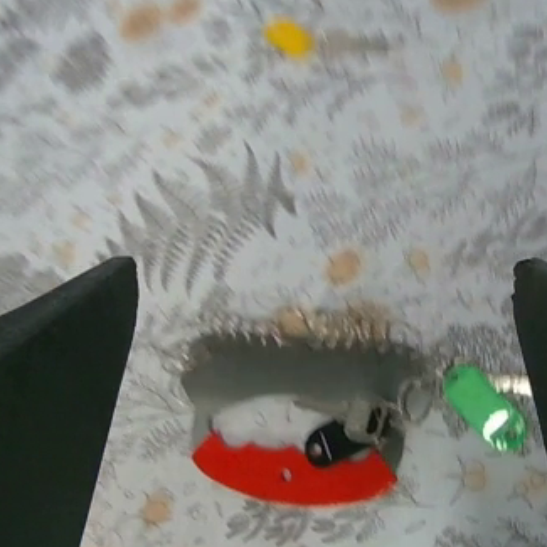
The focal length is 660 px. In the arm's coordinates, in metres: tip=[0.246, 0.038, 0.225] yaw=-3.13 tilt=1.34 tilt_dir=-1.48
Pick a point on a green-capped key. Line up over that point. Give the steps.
Green-capped key: pixel (473, 396)
Where the gripper would land: (467, 406)
Offset right in the image ≈ 0.003 m
Offset up in the image ≈ 0.005 m
Image right, in the arm's axes = (cos(yaw), sin(yaw)) = (cos(-3.13), sin(-3.13)) = (-1.000, -0.012)
Image up, in the arm's axes = (-sin(yaw), cos(yaw)) = (0.012, -1.000)
Move = offset right × image right + offset up × image up = 0.003 × (-1.000, -0.012) + 0.005 × (0.012, -1.000) = (-0.003, -0.005) m
Goal = tip + move = (0.246, 0.038) + (-0.003, -0.005) = (0.243, 0.033) m
Distance to move = √((-0.003)² + (-0.005)²) = 0.006 m
Lined up before moving (within 0.02 m)? 0.006 < 0.02, so yes
